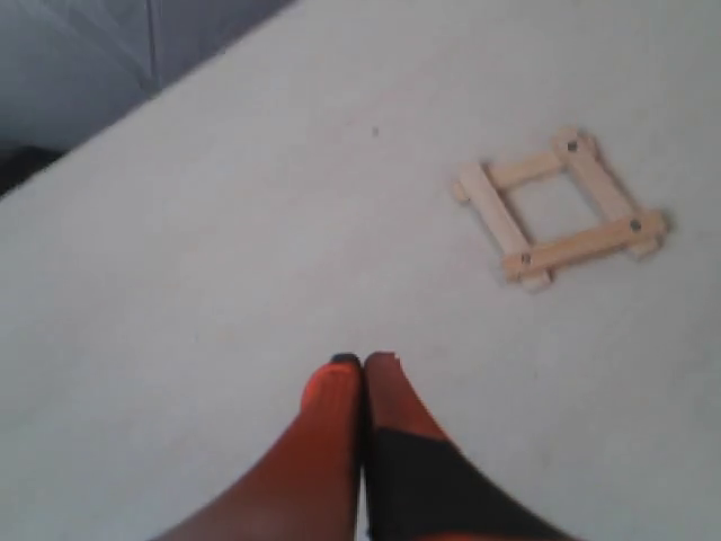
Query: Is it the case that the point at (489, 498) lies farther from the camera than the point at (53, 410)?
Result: no
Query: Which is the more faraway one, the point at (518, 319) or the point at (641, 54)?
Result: the point at (641, 54)
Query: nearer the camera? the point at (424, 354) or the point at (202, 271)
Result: the point at (424, 354)
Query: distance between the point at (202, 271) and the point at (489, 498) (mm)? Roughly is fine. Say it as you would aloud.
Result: four hundred twenty-nine millimetres
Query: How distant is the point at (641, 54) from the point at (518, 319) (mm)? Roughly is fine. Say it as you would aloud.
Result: two hundred fifty-nine millimetres
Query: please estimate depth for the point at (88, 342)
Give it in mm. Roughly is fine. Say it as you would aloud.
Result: four hundred sixty-three millimetres
